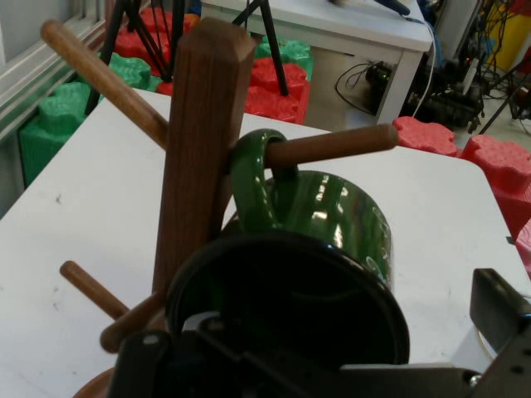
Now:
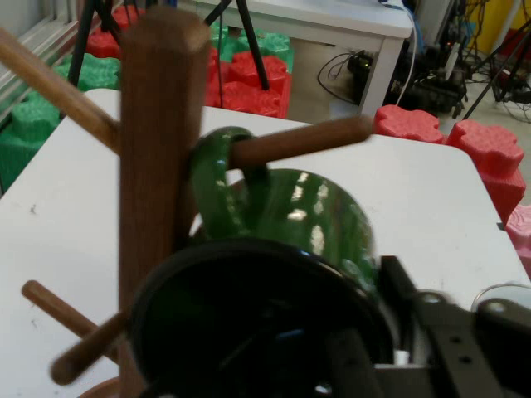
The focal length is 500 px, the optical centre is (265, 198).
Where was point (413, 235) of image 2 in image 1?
[424, 244]
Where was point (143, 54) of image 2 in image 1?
[198, 62]
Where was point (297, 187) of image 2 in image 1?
[322, 187]
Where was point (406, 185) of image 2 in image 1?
[418, 195]
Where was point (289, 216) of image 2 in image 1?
[315, 213]
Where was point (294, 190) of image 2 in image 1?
[319, 189]
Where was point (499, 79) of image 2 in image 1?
[516, 96]
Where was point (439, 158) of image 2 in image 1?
[452, 171]
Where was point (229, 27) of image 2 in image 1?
[251, 33]
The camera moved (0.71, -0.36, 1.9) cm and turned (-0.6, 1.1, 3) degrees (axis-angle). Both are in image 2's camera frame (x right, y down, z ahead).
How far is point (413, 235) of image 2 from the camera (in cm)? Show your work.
Match in image 1: (424, 244)
Lens distortion: small
With the camera's turn undone = (424, 244) rotated by (0.6, -1.1, -3) degrees = (415, 230)
Disparity in y = 230 - 235 = -5 px, too small to triangulate
Estimated depth ≈ 61.0 cm
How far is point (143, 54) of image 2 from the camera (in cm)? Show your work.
Match in image 1: (198, 62)
Lens distortion: small
With the camera's turn undone = (198, 62) rotated by (0.6, -1.1, -3) degrees = (181, 60)
Disparity in x = 181 - 143 = 38 px
Pixels from centre = 181 - 265 = -84 px
Depth = (focal length * move right - pixels from centre * move ahead) / disparity = (500 * 0.71 - (-84) * 1.9) / 38 = (355 - (-159.6)) / 38 = 514.6 / 38 = 13.5 cm
